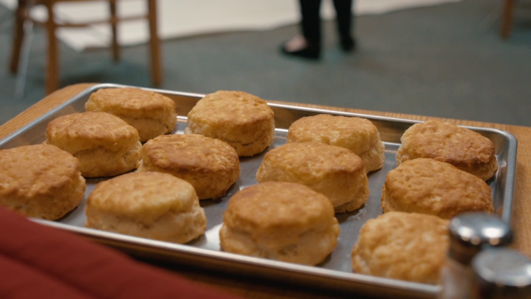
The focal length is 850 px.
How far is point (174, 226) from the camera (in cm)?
57.8
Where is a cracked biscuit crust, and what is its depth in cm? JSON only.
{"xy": [146, 207], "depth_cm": 56.7}
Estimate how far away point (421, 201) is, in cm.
59.7
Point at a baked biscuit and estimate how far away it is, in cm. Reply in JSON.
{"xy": [280, 223], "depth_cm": 54.7}
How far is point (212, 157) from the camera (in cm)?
67.1
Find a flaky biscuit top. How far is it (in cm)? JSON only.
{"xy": [278, 209], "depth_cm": 55.9}
